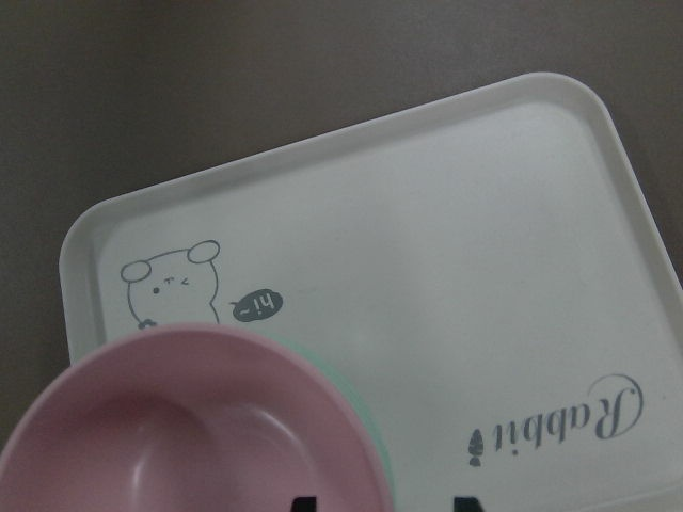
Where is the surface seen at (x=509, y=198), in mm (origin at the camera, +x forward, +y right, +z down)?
(262, 88, -29)

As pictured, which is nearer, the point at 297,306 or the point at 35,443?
the point at 35,443

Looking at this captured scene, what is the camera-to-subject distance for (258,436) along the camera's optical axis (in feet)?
0.70

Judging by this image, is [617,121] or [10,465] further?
[617,121]

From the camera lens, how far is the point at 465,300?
0.835 feet

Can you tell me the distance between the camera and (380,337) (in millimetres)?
257

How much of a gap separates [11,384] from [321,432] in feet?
0.66

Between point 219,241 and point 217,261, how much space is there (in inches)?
0.46

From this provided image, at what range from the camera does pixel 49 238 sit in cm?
29.7

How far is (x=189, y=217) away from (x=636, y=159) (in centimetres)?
24.6

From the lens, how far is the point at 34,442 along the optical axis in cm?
18.0

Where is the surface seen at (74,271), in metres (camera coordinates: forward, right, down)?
(0.281, -0.153, 0.010)

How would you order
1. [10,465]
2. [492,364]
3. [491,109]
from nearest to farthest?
1. [10,465]
2. [492,364]
3. [491,109]

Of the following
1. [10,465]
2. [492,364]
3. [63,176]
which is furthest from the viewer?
[63,176]

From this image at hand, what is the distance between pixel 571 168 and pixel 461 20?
0.11 meters

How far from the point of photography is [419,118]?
274 millimetres

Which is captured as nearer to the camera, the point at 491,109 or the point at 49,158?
the point at 491,109

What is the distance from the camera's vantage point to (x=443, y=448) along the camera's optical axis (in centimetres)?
24.2

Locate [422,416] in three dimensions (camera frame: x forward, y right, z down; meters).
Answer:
(0.246, 0.039, 0.081)

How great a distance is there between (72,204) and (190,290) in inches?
3.81

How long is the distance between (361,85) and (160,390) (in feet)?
0.65

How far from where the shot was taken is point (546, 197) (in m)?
0.26

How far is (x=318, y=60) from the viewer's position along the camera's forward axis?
296mm
